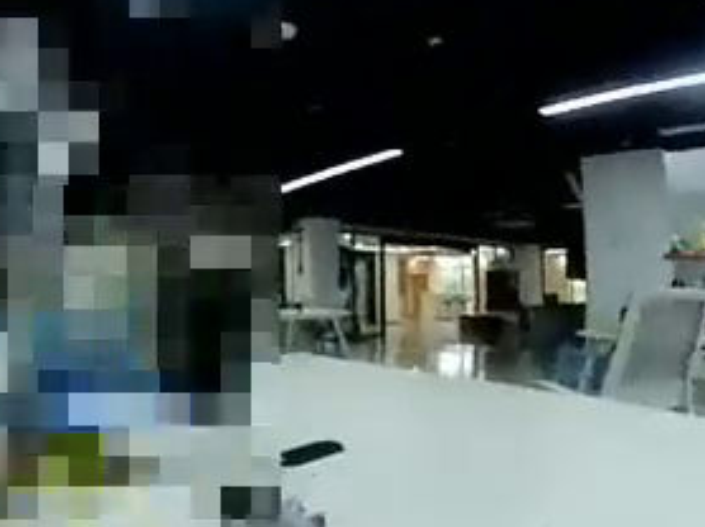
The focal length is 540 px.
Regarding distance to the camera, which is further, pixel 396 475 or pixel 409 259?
pixel 409 259

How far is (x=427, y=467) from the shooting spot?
2.044ft

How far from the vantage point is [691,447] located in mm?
653

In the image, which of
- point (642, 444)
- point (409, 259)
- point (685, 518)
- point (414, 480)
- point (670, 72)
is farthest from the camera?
point (409, 259)

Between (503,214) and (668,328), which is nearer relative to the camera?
(668,328)

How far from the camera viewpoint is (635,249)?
14.956 ft

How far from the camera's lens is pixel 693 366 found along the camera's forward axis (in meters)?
1.54

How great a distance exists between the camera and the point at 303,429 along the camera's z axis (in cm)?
81.1

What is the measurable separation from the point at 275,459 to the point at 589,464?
0.41 meters

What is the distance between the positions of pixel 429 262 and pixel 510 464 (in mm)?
4946

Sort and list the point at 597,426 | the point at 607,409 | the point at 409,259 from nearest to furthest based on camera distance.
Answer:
the point at 597,426
the point at 607,409
the point at 409,259

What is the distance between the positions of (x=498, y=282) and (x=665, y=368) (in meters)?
4.17

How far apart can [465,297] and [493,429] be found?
484.9cm

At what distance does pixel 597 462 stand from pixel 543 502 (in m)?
0.17

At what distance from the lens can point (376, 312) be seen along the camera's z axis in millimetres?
5418

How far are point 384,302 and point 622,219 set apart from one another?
257.5cm

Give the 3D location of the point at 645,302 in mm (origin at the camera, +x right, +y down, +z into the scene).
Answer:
(840, 78, 1361)

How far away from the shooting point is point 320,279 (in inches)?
210.86

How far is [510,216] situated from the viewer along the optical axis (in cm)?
570.7

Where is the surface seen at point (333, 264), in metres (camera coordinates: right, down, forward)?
(-0.191, 0.014, 5.386)

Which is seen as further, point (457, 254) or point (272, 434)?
point (457, 254)

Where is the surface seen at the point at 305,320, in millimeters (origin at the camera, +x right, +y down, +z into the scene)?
(-467, 569, 5301)

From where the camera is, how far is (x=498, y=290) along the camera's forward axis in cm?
562.6
